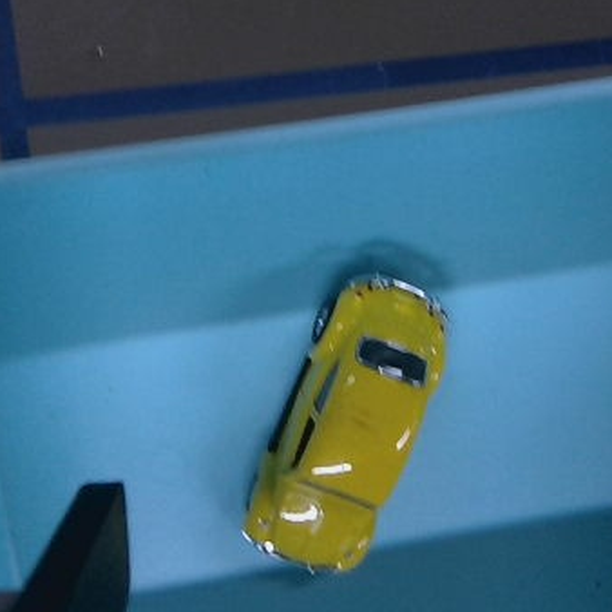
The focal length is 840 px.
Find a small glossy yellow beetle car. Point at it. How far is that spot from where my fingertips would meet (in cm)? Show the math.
Where the fingertips would meet: at (377, 495), depth ≈ 16.0 cm
Small glossy yellow beetle car: at (341, 444), depth ≈ 30.1 cm
Forward = object depth - fingertip depth = 30.1 - 16.0 = 14.1 cm
Right of the fingertips ≈ -0.2 cm
Down from the fingertips ≈ 3.3 cm
Distance = sqrt(forward^2 + right^2 + down^2) = sqrt(14.1^2 + (-0.2)^2 + 3.3^2) = 14.5 cm
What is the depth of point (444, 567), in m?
0.340
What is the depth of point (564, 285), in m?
0.330
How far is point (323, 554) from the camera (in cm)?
30.8
